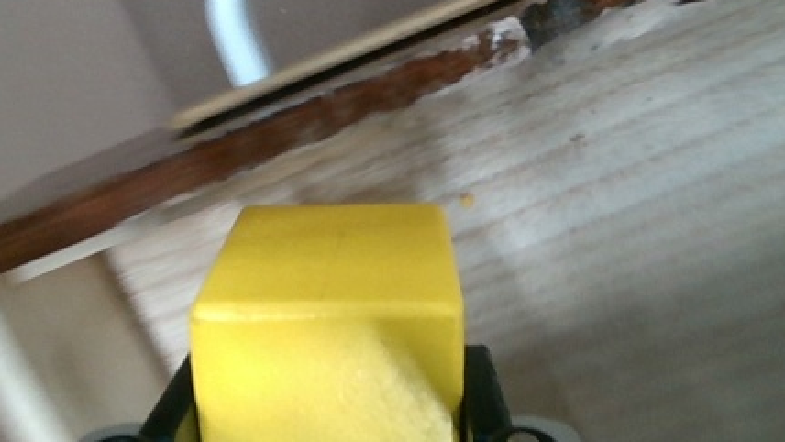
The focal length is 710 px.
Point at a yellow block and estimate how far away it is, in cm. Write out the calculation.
Position in the image: (329, 321)
Edges: (193, 367), (461, 367)
Span in the image = 461 - 193 = 268 px
Actual span ≈ 4.8 cm
Depth = focal length * actual span / span in the image = 710 * 4.8 / 268 = 12.7 cm
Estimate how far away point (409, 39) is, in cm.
14.4
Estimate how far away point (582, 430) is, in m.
0.22
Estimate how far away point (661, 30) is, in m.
0.19
